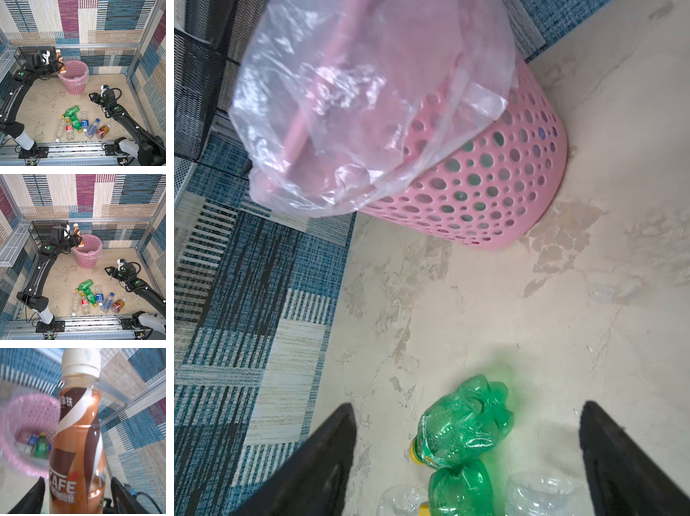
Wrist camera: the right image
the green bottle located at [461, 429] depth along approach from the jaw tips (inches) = 4.2
